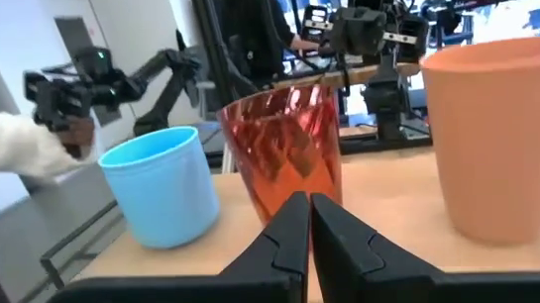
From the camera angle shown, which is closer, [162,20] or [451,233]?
[451,233]

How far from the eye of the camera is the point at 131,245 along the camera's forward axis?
0.32 meters

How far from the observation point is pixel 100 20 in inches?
137.13

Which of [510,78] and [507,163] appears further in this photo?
[507,163]

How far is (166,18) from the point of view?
11.153 feet

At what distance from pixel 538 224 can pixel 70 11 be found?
3.94m

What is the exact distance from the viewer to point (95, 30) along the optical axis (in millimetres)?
3465

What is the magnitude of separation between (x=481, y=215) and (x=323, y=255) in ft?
0.56

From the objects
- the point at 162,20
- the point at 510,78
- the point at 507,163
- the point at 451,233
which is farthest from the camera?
the point at 162,20

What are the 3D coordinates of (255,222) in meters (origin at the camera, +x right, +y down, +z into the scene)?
(-0.014, 0.067, 0.305)

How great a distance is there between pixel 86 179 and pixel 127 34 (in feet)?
5.21

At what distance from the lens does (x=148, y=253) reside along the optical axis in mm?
296

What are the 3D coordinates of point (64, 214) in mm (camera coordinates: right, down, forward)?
(-1592, 490, 2558)

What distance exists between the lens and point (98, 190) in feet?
9.43

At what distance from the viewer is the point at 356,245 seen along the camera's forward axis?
69 millimetres

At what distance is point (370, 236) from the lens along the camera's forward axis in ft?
0.24

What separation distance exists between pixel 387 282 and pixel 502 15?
507.0cm
